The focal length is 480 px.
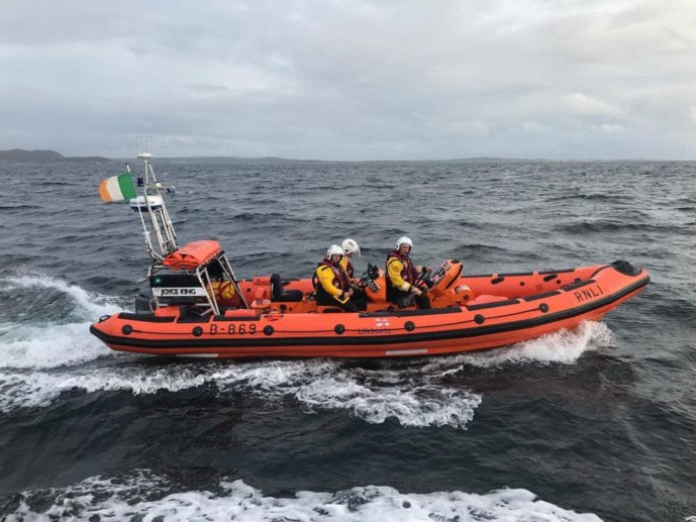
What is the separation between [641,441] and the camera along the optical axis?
4978 millimetres

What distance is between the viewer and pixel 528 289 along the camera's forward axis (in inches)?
313

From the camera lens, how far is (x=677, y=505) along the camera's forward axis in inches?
161

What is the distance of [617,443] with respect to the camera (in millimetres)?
4970

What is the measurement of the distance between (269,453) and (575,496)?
2894 mm

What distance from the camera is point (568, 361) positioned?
668 cm

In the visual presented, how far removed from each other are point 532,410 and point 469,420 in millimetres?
803

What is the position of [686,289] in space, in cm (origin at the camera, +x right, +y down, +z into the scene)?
(666, 56, 951)

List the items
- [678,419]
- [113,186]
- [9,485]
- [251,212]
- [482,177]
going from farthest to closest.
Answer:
[482,177] → [251,212] → [113,186] → [678,419] → [9,485]

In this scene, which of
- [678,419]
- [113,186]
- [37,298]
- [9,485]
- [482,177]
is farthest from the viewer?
[482,177]

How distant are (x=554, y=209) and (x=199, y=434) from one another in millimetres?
20101

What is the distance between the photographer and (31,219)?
2069cm

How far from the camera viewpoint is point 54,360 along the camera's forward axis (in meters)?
6.95

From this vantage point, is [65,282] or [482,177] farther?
[482,177]

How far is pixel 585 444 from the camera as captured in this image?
4973 millimetres

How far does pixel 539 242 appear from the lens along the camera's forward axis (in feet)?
47.4

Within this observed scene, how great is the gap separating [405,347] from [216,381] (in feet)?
8.47

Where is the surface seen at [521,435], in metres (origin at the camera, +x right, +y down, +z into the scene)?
(1.85, 1.86, 5.13)

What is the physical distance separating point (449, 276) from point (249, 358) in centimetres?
328

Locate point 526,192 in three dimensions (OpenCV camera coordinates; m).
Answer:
(11.69, -4.49, 31.56)

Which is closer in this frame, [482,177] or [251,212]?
[251,212]

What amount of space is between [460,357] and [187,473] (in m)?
3.86
